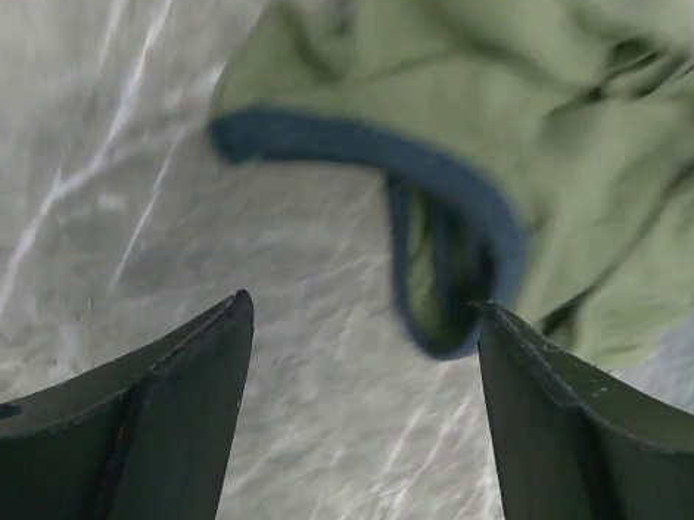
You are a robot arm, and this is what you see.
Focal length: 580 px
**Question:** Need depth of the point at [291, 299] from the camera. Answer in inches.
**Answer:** About 9.7 in

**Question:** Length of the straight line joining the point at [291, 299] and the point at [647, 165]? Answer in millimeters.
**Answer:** About 177 mm

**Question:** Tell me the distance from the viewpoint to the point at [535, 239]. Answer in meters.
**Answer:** About 0.233 m

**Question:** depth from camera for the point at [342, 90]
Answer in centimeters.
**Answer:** About 22.4 cm

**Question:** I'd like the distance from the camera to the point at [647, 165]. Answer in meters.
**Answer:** About 0.261 m

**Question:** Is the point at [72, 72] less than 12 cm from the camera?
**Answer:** No

